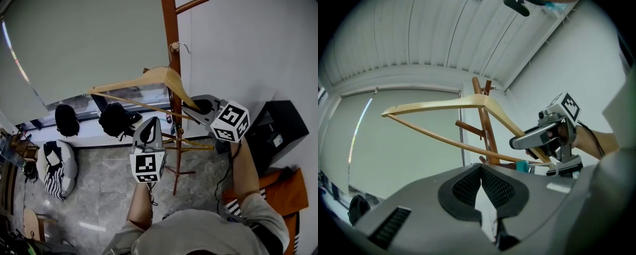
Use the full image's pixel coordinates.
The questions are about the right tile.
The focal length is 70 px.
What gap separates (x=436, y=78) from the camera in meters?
1.048

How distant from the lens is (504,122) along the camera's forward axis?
6.19 inches

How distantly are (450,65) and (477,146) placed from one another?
1.488 metres

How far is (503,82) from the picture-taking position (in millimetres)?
1496

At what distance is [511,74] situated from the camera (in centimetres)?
128.5

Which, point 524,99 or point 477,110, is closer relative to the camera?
point 477,110

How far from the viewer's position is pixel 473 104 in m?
0.163

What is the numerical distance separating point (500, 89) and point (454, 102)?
171.9 centimetres

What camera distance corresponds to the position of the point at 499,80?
1.542 meters

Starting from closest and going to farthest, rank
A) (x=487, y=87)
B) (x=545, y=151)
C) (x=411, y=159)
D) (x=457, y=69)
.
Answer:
1. (x=545, y=151)
2. (x=487, y=87)
3. (x=411, y=159)
4. (x=457, y=69)

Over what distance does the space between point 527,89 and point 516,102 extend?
32.3 cm

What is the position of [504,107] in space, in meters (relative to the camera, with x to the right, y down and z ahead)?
(0.506, -0.365, 1.353)

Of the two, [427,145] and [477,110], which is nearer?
[427,145]

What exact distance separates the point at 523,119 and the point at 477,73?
4.243 feet

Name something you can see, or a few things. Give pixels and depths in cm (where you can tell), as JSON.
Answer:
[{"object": "hanger", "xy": [447, 105]}, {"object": "stand", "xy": [485, 125], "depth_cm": 23.3}]

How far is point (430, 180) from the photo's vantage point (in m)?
0.064

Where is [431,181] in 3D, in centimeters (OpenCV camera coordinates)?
(-4.8, 5.8, 6.1)

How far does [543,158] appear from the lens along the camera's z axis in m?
0.141
